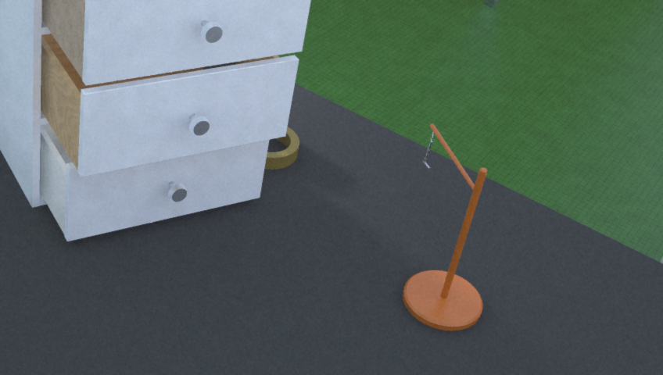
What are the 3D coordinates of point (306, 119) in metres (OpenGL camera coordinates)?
(-0.045, 0.119, -1.965)

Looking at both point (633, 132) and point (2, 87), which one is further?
point (633, 132)

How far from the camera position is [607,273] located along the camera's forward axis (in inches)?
69.57

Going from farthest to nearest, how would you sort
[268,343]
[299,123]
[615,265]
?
[299,123], [615,265], [268,343]

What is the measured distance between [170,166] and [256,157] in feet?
0.471

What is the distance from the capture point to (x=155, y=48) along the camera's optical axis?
1.412 meters

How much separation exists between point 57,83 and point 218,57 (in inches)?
8.69

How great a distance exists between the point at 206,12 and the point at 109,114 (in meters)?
0.182

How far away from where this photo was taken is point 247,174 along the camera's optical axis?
1704 mm

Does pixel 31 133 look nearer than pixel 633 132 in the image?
Yes

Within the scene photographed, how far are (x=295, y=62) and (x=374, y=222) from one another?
33.5 centimetres

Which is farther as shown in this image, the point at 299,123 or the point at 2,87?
the point at 299,123

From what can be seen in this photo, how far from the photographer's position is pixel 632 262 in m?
1.802

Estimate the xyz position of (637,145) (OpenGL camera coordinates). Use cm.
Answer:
(103.8, 14.2, -380.0)

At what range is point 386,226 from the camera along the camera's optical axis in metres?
1.767

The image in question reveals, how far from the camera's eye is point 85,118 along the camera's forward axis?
1428 mm

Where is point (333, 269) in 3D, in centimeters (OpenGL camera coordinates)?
(0.3, -12.1, -166.7)

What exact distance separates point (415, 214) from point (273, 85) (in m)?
0.375

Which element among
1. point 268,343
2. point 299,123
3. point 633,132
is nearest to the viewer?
point 268,343

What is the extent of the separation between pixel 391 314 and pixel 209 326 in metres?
0.264

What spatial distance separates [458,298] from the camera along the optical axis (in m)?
1.640

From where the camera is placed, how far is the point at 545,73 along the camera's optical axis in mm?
4081

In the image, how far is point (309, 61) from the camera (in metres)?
3.874
